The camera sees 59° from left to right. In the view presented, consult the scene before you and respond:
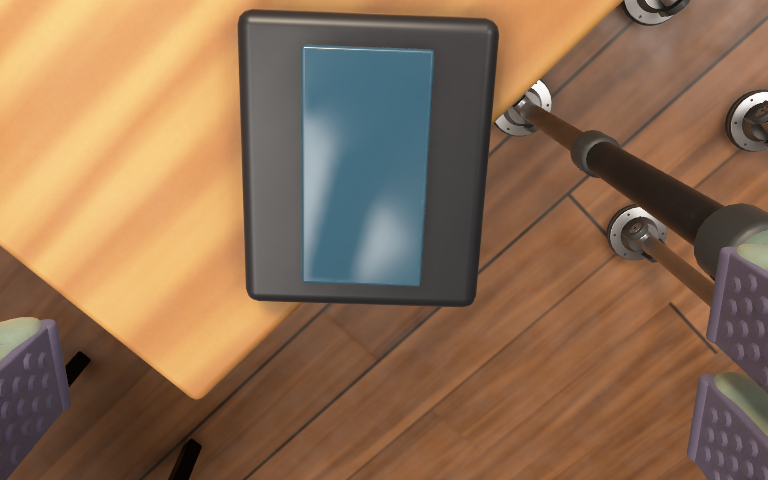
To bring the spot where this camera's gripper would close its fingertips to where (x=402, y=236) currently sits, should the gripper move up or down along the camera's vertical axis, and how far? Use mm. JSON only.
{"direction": "up", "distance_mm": 24}

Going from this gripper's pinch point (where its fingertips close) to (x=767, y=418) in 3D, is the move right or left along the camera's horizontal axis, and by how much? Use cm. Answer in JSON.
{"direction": "right", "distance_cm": 6.5}

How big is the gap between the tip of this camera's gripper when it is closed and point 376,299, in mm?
159

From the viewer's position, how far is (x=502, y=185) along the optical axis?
1.115m

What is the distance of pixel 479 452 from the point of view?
128.5 centimetres

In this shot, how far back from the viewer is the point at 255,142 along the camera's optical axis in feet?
0.870

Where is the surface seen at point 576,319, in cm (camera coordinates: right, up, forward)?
(34.1, -14.1, 119.6)

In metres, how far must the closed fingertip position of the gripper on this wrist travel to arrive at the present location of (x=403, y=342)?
1.092

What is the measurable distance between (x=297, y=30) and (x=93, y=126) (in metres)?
0.099

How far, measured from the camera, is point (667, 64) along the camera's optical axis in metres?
1.054

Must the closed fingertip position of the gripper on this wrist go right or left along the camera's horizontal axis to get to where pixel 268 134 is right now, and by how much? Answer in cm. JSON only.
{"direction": "left", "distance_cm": 4.5}

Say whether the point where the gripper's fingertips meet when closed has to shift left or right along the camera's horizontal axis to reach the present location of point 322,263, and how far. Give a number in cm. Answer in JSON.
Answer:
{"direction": "left", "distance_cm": 2.5}

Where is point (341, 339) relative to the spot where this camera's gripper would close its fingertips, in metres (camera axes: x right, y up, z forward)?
(-0.076, -0.155, 1.077)

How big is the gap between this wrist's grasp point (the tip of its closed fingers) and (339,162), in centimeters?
14.7

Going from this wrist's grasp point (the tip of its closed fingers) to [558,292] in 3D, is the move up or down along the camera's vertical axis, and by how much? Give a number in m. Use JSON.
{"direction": "down", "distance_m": 0.069}

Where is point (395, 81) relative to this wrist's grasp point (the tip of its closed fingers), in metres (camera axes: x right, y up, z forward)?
(0.004, 0.082, 0.126)

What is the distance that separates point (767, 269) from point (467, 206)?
0.168m

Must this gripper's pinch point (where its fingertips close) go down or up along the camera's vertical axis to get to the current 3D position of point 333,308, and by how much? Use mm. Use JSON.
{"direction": "down", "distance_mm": 98}

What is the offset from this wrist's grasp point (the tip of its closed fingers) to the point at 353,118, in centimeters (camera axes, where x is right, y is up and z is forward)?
(-1.2, 6.9, 13.1)

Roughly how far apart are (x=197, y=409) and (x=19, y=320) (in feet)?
3.940
